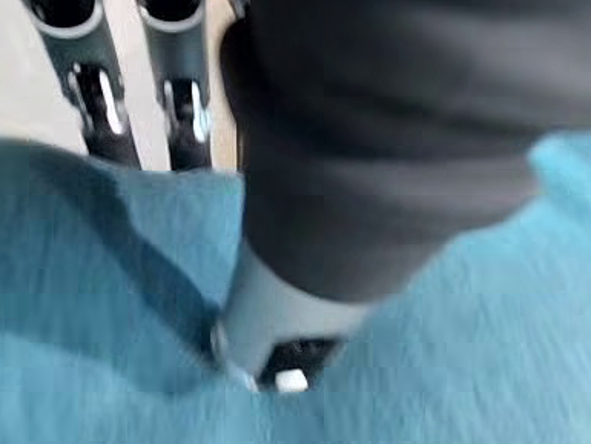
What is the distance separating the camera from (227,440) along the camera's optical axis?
9.1cm

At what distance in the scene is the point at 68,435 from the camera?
8.0cm

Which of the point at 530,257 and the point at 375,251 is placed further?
the point at 530,257

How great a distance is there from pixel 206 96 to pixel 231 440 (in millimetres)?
99

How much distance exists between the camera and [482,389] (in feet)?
0.354

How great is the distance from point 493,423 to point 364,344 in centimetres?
3.1

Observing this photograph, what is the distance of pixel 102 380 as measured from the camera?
8.8cm

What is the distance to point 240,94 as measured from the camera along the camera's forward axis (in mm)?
64

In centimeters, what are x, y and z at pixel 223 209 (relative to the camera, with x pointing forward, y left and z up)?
(11.8, 1.8, 0.3)

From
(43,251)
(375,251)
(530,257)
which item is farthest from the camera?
(530,257)

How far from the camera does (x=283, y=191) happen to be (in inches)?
2.59

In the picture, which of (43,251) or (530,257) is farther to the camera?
(530,257)

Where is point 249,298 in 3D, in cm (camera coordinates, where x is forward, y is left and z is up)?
(8.2, 0.8, -1.3)

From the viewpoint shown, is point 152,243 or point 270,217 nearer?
point 270,217

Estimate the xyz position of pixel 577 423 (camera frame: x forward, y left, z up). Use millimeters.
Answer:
(108, -61, -44)

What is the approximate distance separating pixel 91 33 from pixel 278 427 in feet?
0.330

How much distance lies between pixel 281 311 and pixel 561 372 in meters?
0.075

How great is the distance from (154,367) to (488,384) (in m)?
0.074

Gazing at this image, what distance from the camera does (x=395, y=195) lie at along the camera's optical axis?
0.202ft

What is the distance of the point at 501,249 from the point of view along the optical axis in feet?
0.443

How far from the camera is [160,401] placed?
0.297 ft

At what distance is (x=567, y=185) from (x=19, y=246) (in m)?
0.145

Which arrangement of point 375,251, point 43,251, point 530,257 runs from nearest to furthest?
point 375,251, point 43,251, point 530,257
